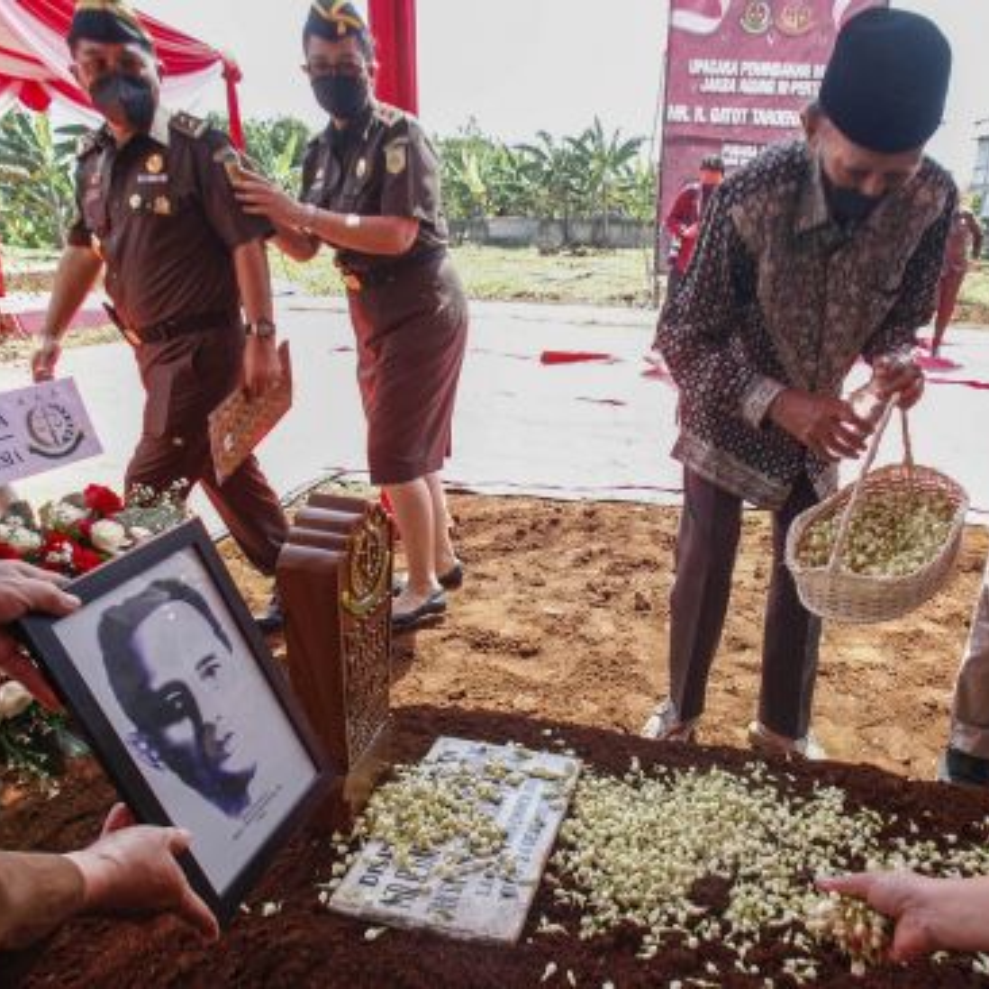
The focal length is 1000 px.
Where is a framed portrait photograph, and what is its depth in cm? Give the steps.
Location: (185, 709)
Endpoints: (114, 563), (260, 871)
Size in pixels = √((260 − 114)² + (871 − 563)²) = 341 px
True size ≈ 40.0 cm
Depth = focal length × true size / size in pixels = 1000 × 40.0 / 341 = 117.3 cm
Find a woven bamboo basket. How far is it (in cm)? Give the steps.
Location: (860, 587)
Endpoints: (822, 617), (930, 468)
Size in pixels = √((930 − 822)² + (617 − 468)²) = 184 px
True size ≈ 29.6 cm
Depth = focal length × true size / size in pixels = 1000 × 29.6 / 184 = 160.9 cm
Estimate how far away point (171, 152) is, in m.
2.286
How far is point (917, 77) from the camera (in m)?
1.483
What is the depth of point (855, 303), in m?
1.754
